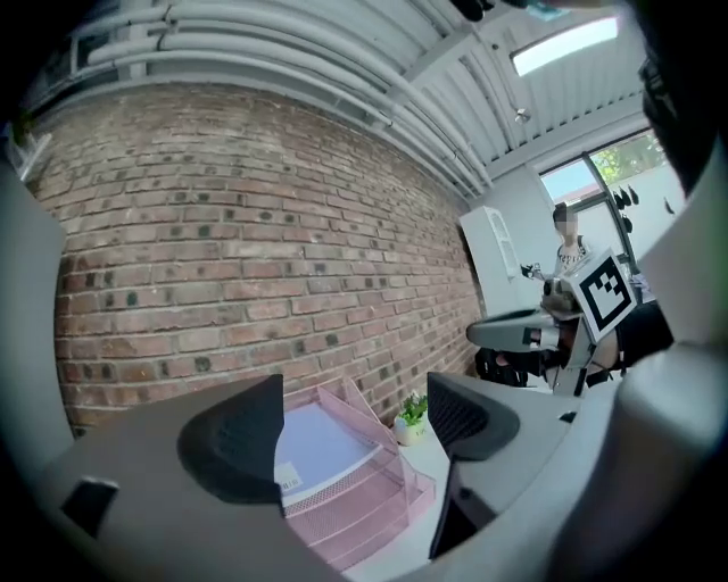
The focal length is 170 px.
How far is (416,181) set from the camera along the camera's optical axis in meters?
1.231

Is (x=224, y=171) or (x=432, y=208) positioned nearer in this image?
(x=224, y=171)

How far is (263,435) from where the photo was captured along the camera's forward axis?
5.5 cm

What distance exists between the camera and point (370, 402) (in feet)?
1.810

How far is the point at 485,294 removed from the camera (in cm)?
134.8

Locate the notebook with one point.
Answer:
(320, 442)

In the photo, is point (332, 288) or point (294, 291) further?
point (332, 288)

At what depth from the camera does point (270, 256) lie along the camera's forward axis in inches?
18.54

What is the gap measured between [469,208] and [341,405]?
2.922m

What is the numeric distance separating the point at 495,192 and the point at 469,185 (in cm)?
57.9

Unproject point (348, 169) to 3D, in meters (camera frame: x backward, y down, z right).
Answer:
(-0.768, -0.622, -0.067)

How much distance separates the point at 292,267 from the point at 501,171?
3035 mm

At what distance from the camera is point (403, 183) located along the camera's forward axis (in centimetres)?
107.3

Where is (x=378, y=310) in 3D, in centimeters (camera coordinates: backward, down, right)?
(-67.0, 7.6, 6.4)

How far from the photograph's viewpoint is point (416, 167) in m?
1.341

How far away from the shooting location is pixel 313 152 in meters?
0.656

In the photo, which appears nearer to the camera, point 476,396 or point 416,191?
point 476,396

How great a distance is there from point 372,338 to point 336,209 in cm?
53.0
